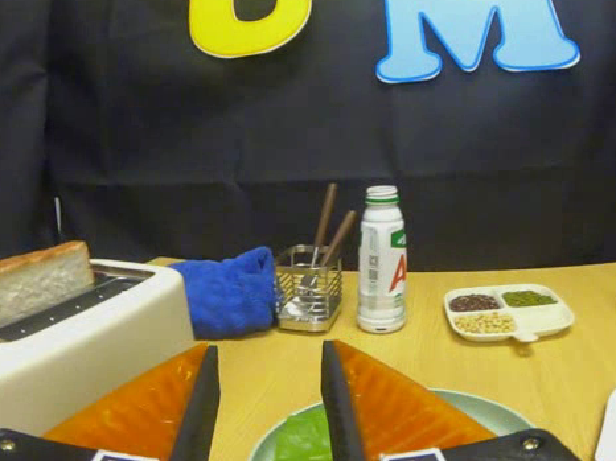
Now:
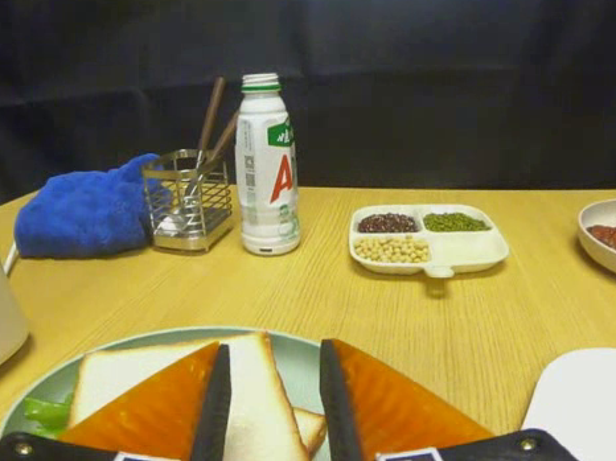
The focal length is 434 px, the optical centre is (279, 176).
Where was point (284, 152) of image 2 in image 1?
[402, 252]
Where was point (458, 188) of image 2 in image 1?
[526, 267]
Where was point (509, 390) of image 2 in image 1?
[585, 421]
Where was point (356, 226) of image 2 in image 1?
[449, 305]
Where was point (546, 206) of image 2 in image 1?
[599, 279]
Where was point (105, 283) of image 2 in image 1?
[249, 363]
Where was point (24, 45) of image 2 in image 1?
[110, 125]
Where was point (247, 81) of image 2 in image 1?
[372, 193]
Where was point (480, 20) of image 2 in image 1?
[543, 120]
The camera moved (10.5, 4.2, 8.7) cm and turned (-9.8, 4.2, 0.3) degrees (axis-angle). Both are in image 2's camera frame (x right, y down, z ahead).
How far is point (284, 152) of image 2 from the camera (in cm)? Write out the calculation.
Match in image 1: (402, 252)
Lens distortion: too large to triangulate
Estimated depth ≈ 43.3 cm
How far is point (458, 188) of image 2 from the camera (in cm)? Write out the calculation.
Match in image 1: (526, 267)
Lens distortion: too large to triangulate
Estimated depth ≈ 63.5 cm
